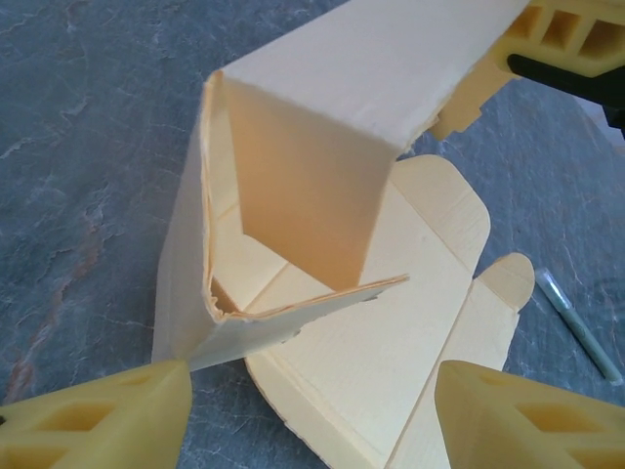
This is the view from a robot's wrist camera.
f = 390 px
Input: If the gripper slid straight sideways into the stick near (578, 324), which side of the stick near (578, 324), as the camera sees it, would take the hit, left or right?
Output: Left
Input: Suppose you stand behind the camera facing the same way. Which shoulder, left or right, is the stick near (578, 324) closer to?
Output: Right
